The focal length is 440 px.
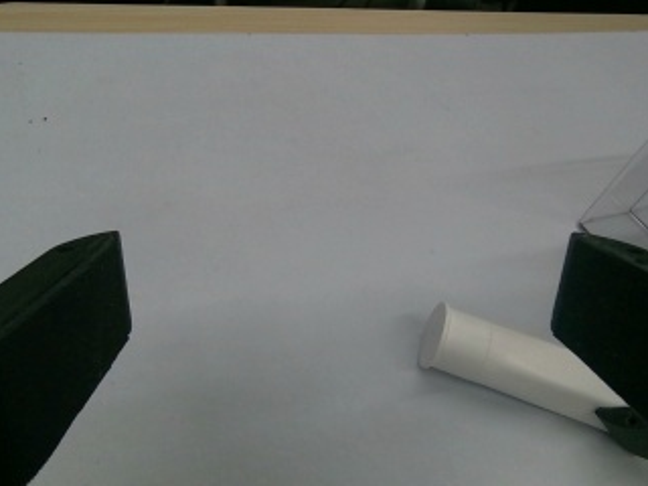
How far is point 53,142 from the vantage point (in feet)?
0.76

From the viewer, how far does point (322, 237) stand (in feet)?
0.72

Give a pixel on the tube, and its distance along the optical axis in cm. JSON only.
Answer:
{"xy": [501, 359], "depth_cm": 16.6}

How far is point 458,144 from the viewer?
0.951 ft

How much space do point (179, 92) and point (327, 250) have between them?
0.500 feet

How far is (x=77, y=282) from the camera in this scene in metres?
0.07

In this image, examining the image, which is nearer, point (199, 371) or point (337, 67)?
point (199, 371)

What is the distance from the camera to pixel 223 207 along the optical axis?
0.22m

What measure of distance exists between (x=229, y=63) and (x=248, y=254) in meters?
0.17

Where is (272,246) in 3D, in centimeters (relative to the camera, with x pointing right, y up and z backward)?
(-2.5, -0.1, -21.1)

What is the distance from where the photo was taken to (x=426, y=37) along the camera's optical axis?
0.39 m

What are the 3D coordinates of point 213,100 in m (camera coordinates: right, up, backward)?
(-0.071, 0.092, -0.280)

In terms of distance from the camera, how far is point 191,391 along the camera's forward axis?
0.527ft

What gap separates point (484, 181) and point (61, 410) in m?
0.25

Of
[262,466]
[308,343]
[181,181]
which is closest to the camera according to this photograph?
[262,466]

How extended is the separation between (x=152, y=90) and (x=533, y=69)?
31.0cm

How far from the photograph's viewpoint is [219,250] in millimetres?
204

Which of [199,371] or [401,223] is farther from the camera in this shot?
[401,223]
